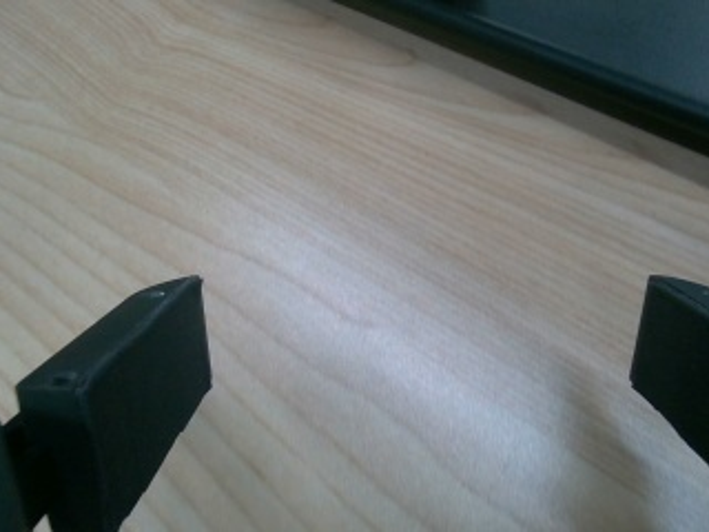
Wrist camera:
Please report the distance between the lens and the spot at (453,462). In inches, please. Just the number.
4.1
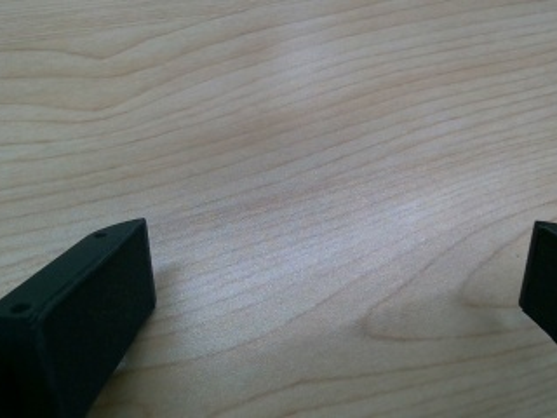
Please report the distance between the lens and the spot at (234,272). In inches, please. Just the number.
4.1
